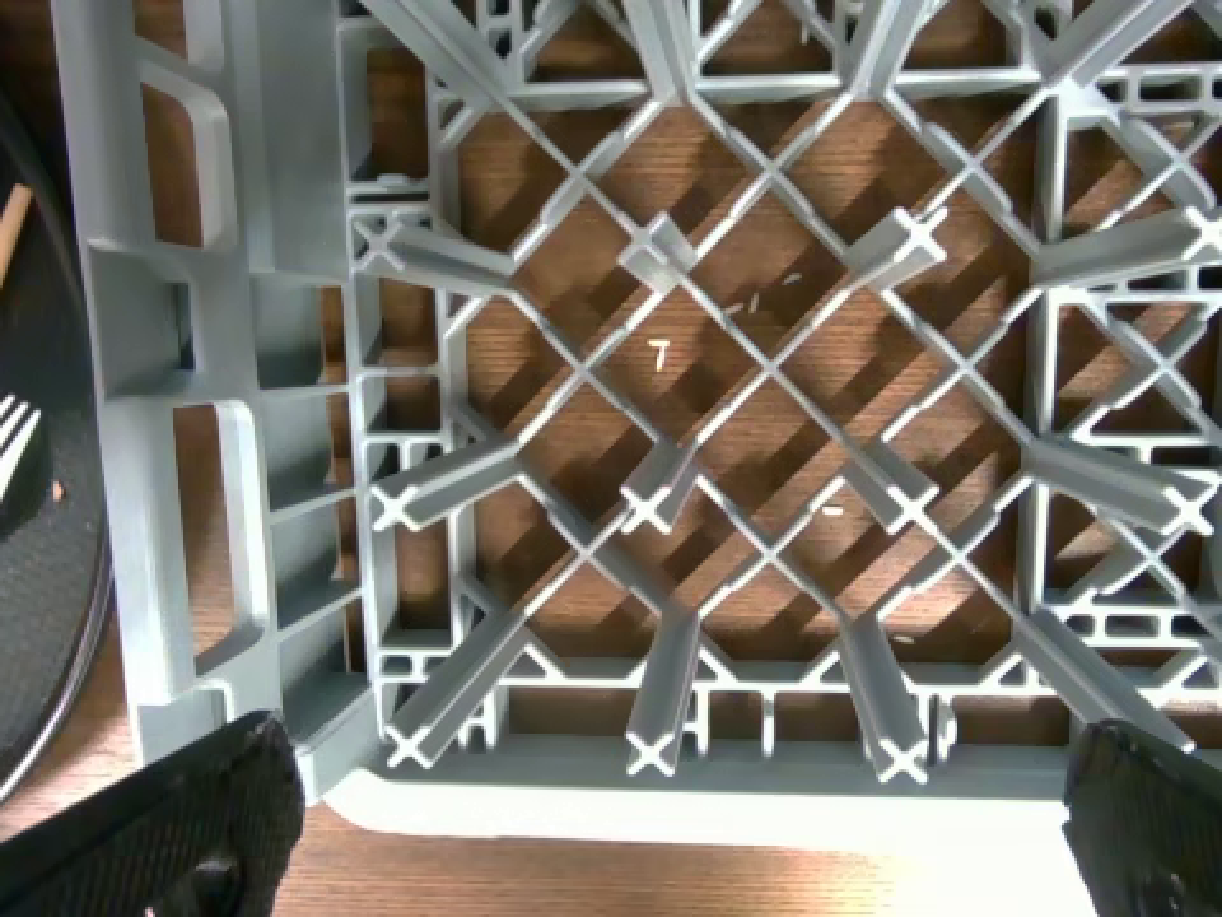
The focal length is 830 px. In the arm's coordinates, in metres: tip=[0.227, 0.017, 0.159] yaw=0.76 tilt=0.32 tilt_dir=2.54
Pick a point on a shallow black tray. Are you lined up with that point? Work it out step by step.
Shallow black tray: at (26, 627)
Going straight down, the gripper lands at: (723, 514)
Error right in the image ~ -0.241 m
Error up in the image ~ -0.046 m
Image right, in the arm's axes = (cos(yaw), sin(yaw)) = (cos(0.76), sin(0.76)) = (0.725, 0.689)
Image up, in the arm's axes = (-sin(yaw), cos(yaw)) = (-0.689, 0.725)
Move = error right * image right + error up * image up = -0.241 * (0.725, 0.689) + (-0.046) * (-0.689, 0.725) = (-0.143, -0.199) m
Goal = tip + move = (0.227, 0.017) + (-0.143, -0.199) = (0.084, -0.182) m
Distance to move = sqrt((-0.143)**2 + (-0.199)**2) = 0.245 m
Lined up (within 0.02 m)? 0.245 >= 0.02, so no
